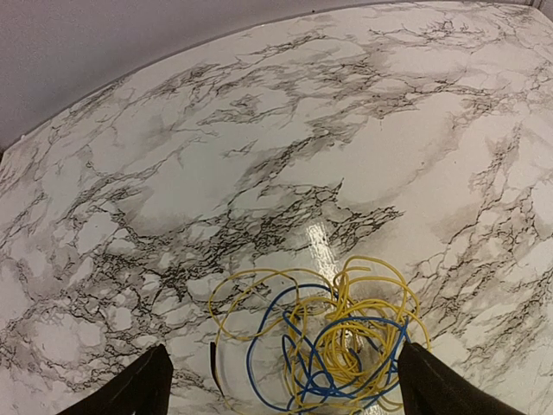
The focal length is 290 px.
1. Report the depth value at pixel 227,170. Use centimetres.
Approx. 26.3cm
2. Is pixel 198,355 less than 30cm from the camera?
Yes
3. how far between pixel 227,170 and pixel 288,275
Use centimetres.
Approx. 11.1cm
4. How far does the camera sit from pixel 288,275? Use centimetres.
Approx. 21.8cm
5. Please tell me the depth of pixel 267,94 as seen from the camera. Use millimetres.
Approx. 295mm
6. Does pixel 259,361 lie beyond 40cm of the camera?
No
